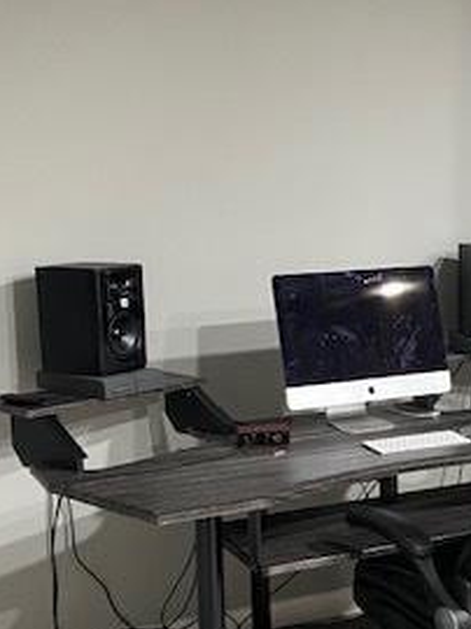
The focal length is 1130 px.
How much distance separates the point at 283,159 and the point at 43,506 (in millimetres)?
1204

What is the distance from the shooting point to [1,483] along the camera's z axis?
10.3ft

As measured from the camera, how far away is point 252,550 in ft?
8.81

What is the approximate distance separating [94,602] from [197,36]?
1635mm

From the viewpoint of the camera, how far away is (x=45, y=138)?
10.1 ft

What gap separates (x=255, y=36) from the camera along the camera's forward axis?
326cm

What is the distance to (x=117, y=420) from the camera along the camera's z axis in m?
3.23

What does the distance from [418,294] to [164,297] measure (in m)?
0.72

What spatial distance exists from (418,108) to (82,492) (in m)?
1.62

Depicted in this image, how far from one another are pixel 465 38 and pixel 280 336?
46.2 inches

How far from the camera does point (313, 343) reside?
3.07 metres

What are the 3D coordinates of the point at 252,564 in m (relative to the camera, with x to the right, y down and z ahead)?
(0.04, 0.59, 2.66)

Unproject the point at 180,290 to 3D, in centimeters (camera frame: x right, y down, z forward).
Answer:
(-15, -7, 325)

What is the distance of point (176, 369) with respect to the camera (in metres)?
3.26

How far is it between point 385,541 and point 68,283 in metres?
1.03

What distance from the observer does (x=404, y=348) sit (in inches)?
125

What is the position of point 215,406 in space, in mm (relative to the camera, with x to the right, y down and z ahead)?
(-54, 261, 3204)

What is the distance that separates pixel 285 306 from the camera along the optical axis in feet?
9.98
